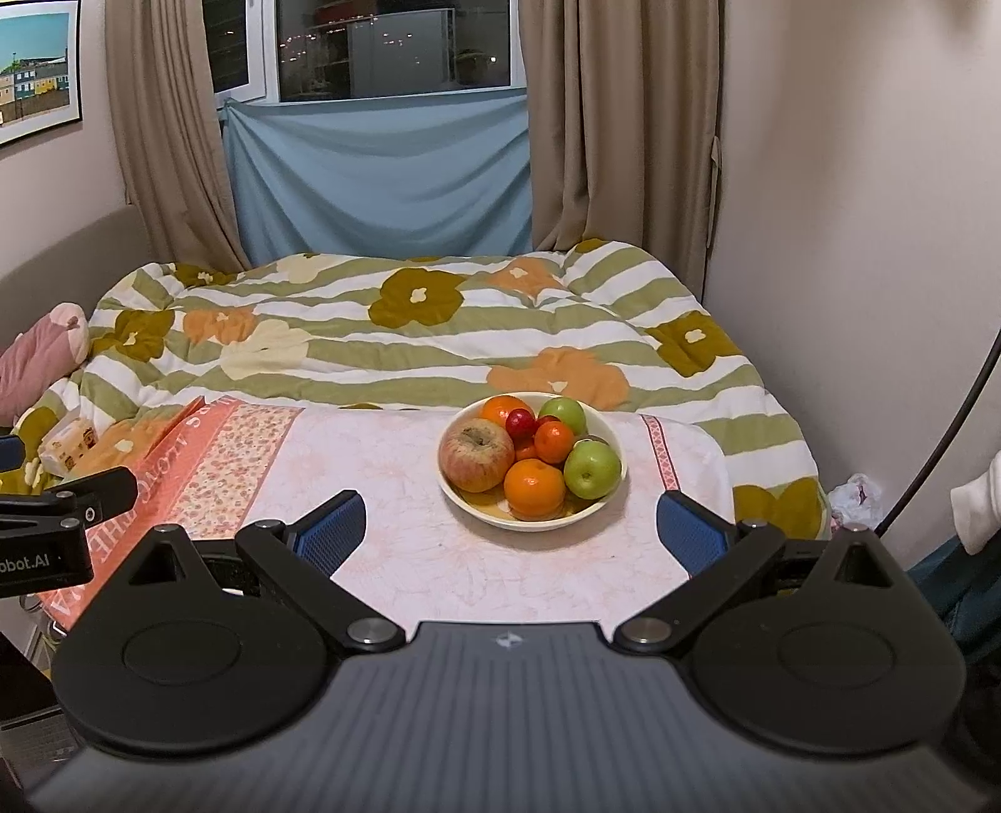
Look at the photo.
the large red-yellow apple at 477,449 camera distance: 43.4 cm.
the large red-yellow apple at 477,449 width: 6.8 cm.
